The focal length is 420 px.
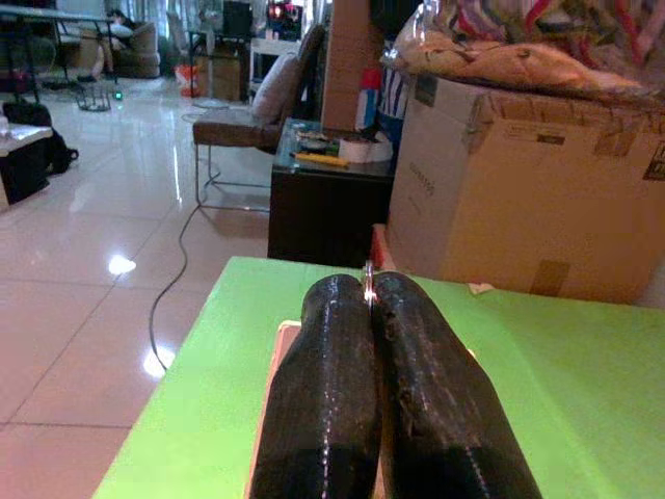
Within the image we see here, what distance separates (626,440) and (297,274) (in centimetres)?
38.7

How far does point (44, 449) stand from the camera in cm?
87.5

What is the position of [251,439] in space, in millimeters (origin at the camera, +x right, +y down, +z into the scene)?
(-64, 154, 337)

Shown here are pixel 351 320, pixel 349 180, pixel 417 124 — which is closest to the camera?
pixel 351 320

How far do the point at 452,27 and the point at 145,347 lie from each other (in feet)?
3.420

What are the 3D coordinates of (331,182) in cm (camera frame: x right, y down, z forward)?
(0.1, -14.0, 92.7)

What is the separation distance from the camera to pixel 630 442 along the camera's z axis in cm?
37.7

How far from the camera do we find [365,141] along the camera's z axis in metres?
1.005

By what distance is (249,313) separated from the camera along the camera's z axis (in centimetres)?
48.0

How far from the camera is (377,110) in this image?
3.955 ft

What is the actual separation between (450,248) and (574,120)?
0.211m

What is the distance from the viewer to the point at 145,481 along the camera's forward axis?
0.973 ft

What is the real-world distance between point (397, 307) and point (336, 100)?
1240 mm

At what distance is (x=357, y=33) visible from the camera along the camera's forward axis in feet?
3.757

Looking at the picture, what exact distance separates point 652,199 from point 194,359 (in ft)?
1.920

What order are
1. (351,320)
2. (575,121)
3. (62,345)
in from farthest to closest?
1. (62,345)
2. (575,121)
3. (351,320)

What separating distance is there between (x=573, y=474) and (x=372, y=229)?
2.230 ft

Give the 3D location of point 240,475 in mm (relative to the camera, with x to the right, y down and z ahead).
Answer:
(-67, 168, 308)

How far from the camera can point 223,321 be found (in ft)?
1.518

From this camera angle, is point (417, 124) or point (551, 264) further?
point (417, 124)

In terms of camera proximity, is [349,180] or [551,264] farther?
[349,180]

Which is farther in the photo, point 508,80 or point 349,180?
point 349,180

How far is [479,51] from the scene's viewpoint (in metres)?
0.592
